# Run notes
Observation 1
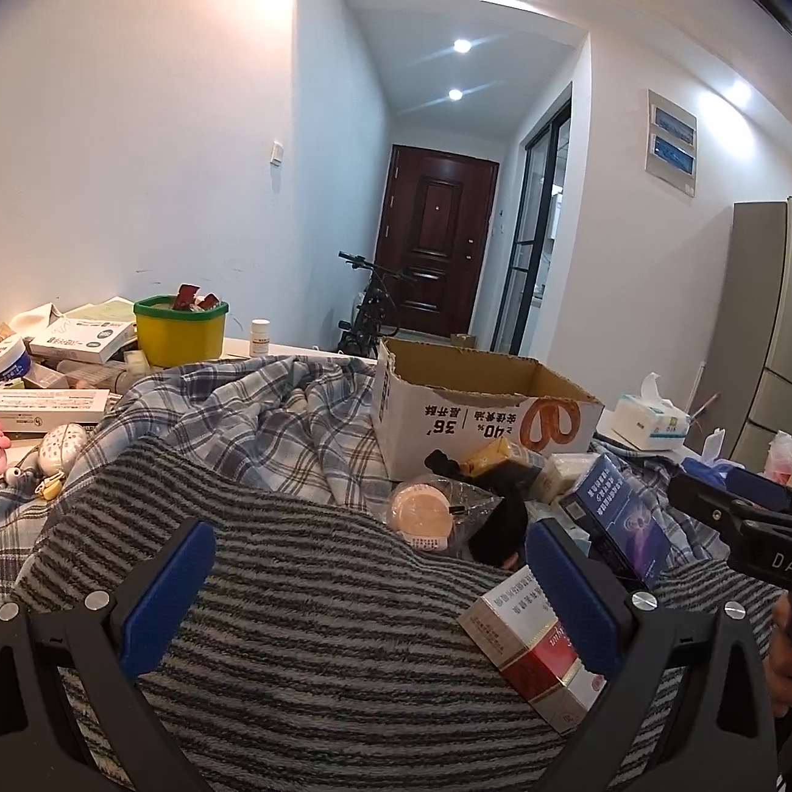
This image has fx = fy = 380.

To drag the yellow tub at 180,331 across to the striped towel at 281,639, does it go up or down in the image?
Down.
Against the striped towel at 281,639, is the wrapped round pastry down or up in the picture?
Up.
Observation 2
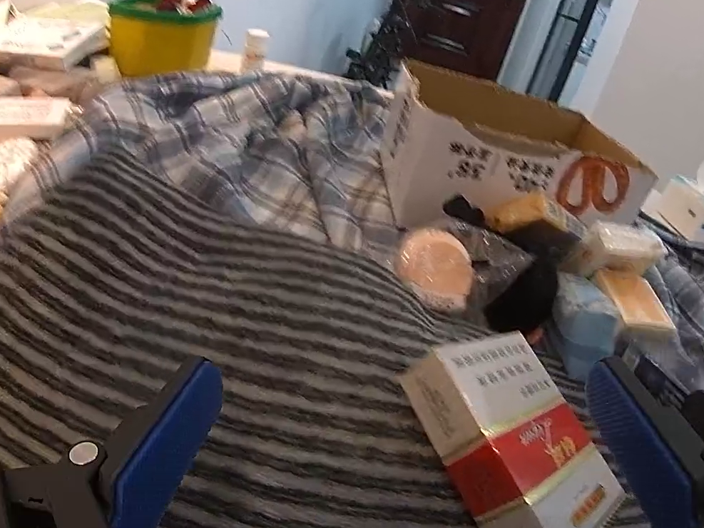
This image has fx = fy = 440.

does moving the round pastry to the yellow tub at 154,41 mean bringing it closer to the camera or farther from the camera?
Farther.
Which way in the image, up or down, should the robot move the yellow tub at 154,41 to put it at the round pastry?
Down.
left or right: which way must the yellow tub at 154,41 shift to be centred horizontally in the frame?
Right.
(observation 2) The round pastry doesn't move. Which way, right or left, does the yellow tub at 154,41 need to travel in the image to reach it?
Right.
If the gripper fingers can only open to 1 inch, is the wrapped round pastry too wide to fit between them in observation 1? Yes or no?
Yes.
